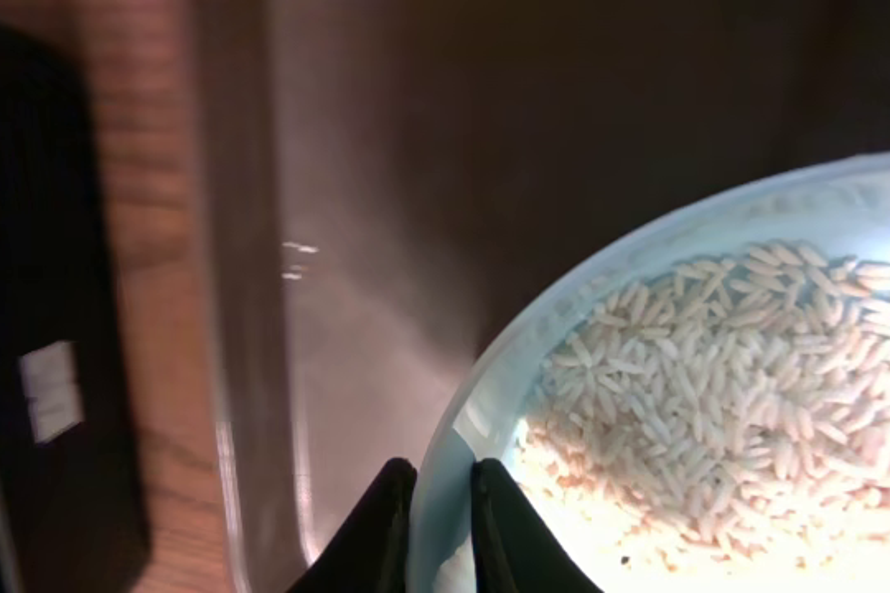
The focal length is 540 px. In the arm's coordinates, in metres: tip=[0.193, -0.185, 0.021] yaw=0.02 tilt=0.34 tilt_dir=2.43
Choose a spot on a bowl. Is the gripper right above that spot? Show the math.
Bowl: at (871, 206)
Going straight down, the gripper lands at: (432, 487)
Error right in the image ≈ 0.068 m
Error up in the image ≈ 0.051 m
Image right, in the arm's axes = (cos(yaw), sin(yaw)) = (cos(0.02), sin(0.02)) = (1.000, 0.020)
Image up, in the arm's axes = (-sin(yaw), cos(yaw)) = (-0.020, 1.000)
Move = error right × image right + error up × image up = 0.068 × (1.000, 0.020) + 0.051 × (-0.020, 1.000) = (0.067, 0.052) m
Goal = tip + move = (0.193, -0.185) + (0.067, 0.052) = (0.260, -0.133) m
Length of the move = √(0.067² + 0.052²) = 0.085 m
Lined up (within 0.02 m)? 0.085 ≥ 0.02, so no
